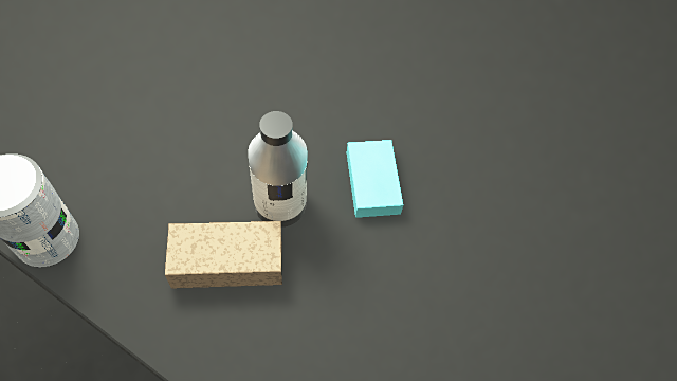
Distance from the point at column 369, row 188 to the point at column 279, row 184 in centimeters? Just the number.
12.4
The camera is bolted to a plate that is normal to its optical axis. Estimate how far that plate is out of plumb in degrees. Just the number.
60
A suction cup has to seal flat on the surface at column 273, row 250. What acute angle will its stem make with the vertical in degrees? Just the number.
0
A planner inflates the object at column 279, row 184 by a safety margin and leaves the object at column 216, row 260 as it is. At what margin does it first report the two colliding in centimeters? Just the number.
1.1
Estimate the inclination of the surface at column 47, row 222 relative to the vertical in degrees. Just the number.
0
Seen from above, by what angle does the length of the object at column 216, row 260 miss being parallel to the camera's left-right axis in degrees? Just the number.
3
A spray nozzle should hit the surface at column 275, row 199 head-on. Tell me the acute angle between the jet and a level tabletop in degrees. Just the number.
0
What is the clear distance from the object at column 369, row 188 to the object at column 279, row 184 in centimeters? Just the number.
5.3
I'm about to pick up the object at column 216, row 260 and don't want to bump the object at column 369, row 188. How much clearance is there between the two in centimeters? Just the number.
8.5
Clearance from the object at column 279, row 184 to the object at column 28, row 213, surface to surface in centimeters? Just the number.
18.7
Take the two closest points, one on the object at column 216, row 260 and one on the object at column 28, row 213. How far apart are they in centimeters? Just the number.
10.0
